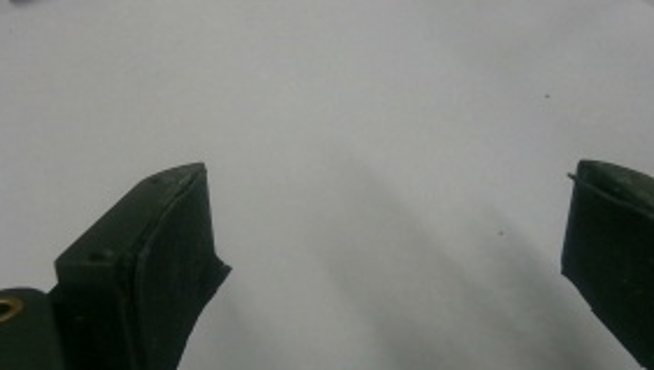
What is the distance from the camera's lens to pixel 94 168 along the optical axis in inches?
6.72

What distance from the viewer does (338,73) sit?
0.528 ft

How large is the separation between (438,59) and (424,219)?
5.3cm

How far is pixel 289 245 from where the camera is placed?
13.9 cm

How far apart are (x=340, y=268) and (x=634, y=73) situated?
9.6cm

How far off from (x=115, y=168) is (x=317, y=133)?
0.068 m

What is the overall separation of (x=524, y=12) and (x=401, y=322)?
10.1 cm

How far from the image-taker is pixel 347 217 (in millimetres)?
138

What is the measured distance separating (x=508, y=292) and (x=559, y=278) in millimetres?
12

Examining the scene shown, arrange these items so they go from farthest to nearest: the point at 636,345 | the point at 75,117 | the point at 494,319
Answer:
the point at 75,117
the point at 494,319
the point at 636,345

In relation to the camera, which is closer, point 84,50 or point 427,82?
point 427,82

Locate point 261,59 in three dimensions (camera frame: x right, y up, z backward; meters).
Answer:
(-0.021, 0.042, -0.172)

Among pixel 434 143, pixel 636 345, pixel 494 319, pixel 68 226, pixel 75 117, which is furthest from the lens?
pixel 75 117

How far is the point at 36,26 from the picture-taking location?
213mm

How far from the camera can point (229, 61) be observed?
6.90 inches

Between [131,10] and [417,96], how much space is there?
121 mm

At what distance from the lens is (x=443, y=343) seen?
0.382ft

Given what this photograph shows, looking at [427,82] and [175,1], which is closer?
[427,82]

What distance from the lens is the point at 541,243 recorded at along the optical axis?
0.121 meters

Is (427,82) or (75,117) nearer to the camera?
(427,82)

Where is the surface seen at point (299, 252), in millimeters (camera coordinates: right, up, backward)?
(-7, -18, -137)

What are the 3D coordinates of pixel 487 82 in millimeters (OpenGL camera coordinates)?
(47, 30, -145)

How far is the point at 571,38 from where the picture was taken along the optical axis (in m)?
0.145
